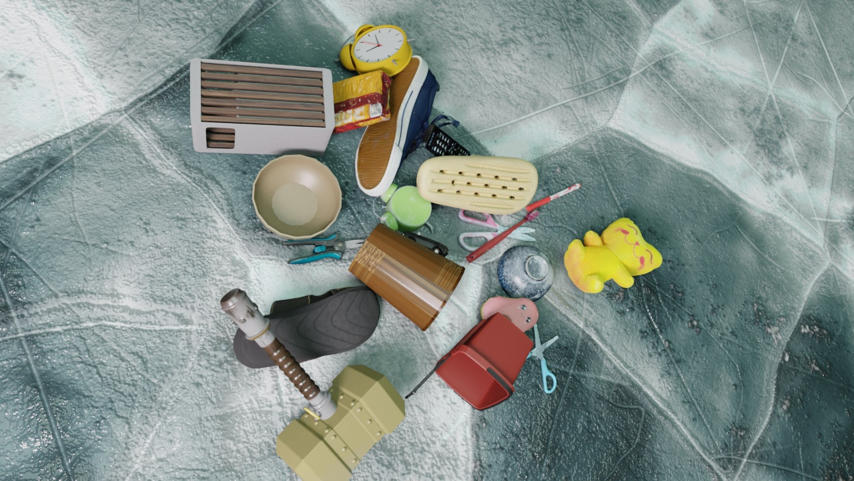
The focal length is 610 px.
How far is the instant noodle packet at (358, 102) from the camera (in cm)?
113.2
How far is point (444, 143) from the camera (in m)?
1.14
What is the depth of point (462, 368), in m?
0.97
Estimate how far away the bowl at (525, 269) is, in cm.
117.3
